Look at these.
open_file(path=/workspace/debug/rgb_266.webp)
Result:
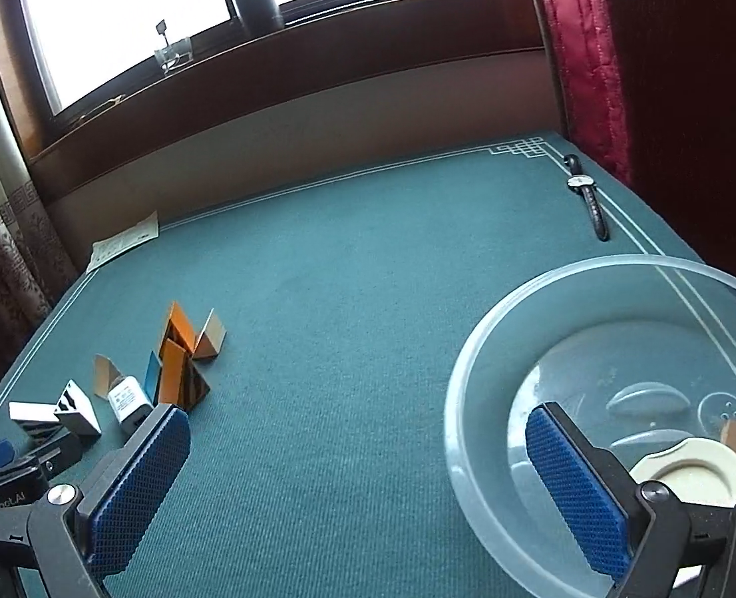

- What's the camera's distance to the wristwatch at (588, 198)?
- 33.8 centimeters
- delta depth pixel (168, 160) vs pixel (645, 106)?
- 31.9 centimeters
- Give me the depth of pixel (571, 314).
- 24.5 centimeters
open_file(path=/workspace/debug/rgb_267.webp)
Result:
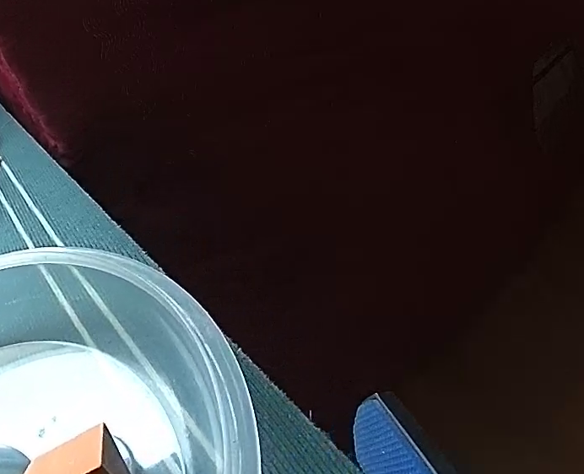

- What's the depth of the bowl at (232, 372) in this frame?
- 15.3 centimeters
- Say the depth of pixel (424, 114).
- 65.3 centimeters
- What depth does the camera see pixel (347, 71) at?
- 53.9 centimeters
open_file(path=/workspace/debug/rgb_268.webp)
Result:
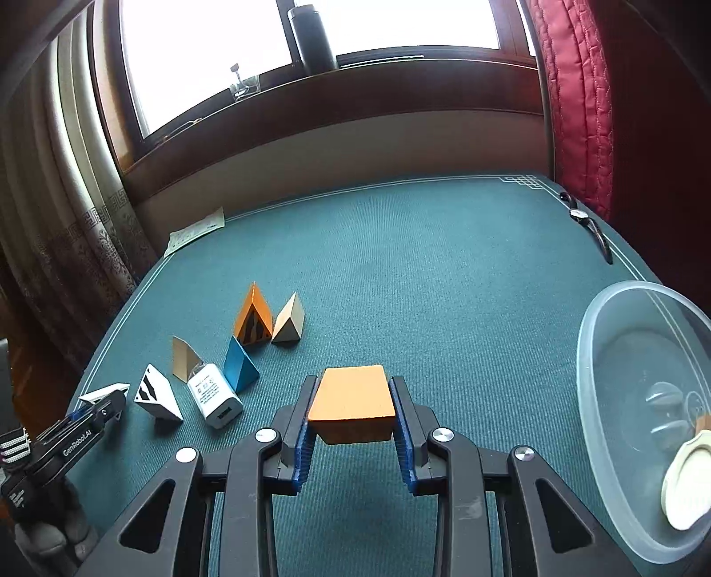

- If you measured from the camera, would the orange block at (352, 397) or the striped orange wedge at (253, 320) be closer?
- the orange block
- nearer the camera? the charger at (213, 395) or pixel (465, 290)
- the charger at (213, 395)
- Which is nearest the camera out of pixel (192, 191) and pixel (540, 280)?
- pixel (540, 280)
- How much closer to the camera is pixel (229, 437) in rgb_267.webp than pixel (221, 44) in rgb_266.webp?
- 44.2 centimeters
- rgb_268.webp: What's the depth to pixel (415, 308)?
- 22.3 centimeters
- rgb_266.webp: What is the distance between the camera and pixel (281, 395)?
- 27.1 centimeters
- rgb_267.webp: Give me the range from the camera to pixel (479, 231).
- 88.2 centimeters
